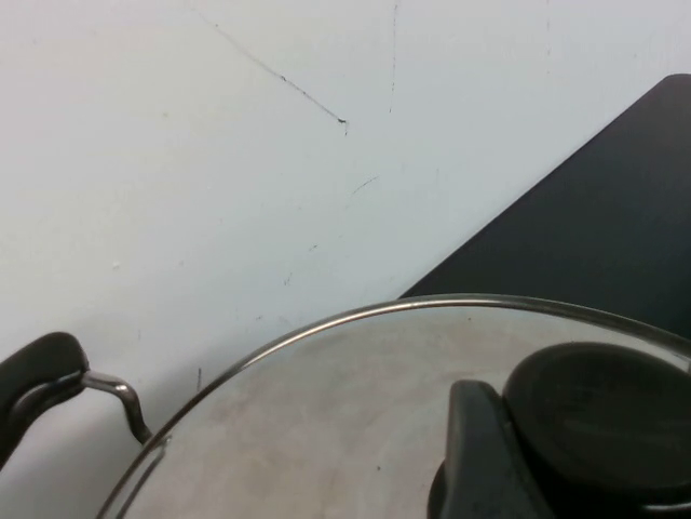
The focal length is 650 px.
[request] Depth of the pot handle at (38, 378) from the viewer, in mm? Digits only.
[reply] 204
[request] Give me the depth of point (16, 422). I need it in mm. Digits only.
[reply] 195
[request] What's the range from the camera to point (69, 372), in mm? Digits only.
[reply] 209
[request] How far back from the lens is point (498, 404), in mm? Digits only.
[reply] 100
[request] Given 40 mm, is point (493, 466) nearer the camera than that? (Y/N)
[reply] N
